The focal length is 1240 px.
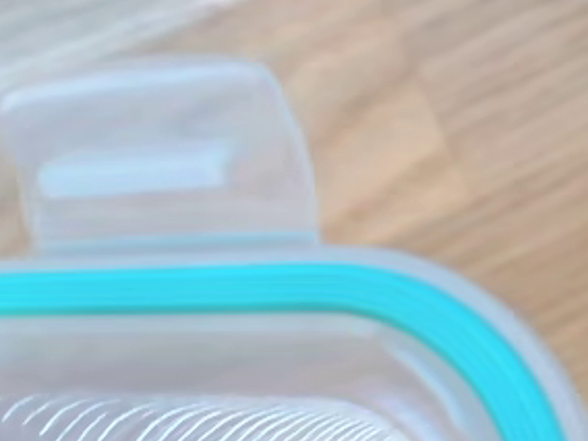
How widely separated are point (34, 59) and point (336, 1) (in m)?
0.057

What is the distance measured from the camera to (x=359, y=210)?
0.229m

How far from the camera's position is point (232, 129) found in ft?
0.752

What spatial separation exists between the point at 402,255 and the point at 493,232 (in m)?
0.018

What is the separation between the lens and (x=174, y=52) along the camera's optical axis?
23.2 centimetres

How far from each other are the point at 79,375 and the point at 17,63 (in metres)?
0.058

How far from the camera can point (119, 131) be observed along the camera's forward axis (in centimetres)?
22.7

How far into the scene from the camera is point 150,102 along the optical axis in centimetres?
22.9

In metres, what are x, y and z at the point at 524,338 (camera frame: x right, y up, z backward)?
(0.042, -0.022, -0.226)

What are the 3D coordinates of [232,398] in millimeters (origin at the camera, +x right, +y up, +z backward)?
(-11, -32, -221)

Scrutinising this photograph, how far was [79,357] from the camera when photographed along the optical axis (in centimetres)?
22.1

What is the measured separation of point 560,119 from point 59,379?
0.104m

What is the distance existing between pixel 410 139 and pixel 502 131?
17mm

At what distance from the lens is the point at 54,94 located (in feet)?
0.748

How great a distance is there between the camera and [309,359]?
0.222 m

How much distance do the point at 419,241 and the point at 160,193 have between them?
48 millimetres

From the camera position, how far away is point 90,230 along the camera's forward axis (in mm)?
223

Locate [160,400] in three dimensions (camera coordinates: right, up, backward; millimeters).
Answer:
(-24, -32, -220)
